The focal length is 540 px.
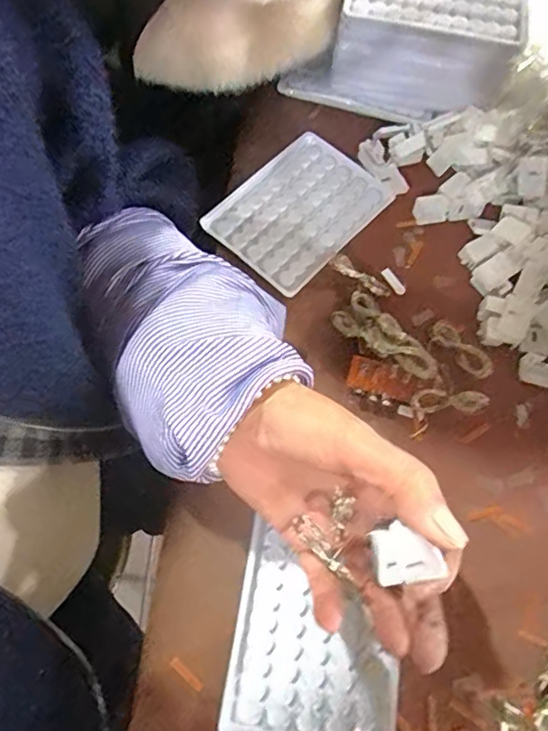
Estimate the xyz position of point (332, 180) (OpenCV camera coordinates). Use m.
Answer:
(0.047, -0.150, 0.438)

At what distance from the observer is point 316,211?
42.6 centimetres

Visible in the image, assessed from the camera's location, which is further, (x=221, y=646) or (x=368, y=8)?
(x=368, y=8)

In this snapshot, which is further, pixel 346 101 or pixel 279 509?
pixel 346 101

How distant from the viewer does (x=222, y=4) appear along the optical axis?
365 mm

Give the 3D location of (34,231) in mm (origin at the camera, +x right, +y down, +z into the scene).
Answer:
(-118, -66, 268)

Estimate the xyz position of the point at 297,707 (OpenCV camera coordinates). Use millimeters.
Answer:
(13, 190, 301)

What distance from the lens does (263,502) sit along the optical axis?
289 mm

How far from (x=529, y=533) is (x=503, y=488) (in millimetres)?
30

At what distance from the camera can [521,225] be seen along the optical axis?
0.400 meters

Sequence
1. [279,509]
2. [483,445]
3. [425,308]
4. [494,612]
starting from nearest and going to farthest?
[279,509], [494,612], [483,445], [425,308]

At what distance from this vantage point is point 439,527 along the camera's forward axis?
0.721 ft

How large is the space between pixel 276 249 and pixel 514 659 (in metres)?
0.310

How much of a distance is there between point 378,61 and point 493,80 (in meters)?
0.086

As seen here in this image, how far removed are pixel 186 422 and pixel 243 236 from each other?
197 mm

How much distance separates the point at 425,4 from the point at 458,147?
102 mm

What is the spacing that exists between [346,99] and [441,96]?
0.076 meters

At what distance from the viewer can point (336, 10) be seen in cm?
39.4

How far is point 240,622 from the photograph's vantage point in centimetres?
31.3

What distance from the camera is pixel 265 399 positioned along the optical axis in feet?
0.873

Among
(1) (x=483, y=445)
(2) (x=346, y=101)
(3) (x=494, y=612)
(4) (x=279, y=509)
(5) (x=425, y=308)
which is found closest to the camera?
(4) (x=279, y=509)

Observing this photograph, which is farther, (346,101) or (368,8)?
(346,101)

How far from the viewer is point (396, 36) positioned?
0.391m
